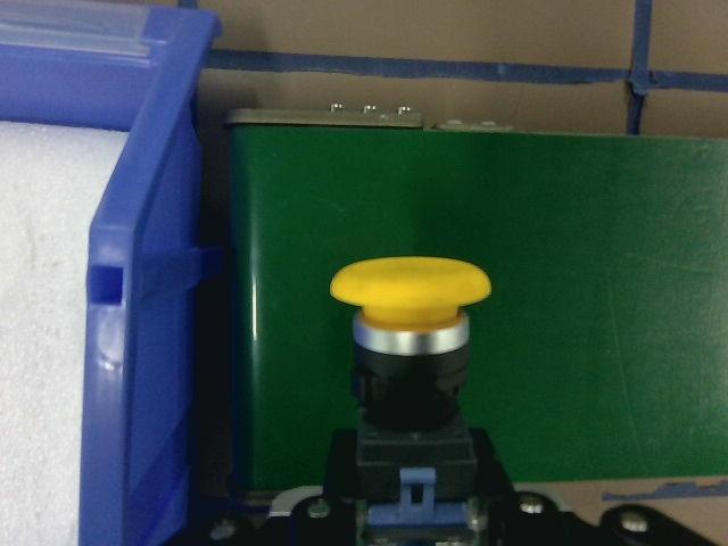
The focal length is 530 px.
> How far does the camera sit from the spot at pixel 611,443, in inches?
About 9.1 inches
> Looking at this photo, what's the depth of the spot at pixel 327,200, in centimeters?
About 21.4 centimeters
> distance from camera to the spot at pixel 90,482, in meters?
About 0.149 meters
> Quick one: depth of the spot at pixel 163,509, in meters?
About 0.211 meters
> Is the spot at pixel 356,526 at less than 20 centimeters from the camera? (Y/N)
Y
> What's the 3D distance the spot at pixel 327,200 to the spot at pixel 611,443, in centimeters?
About 16.3 centimeters
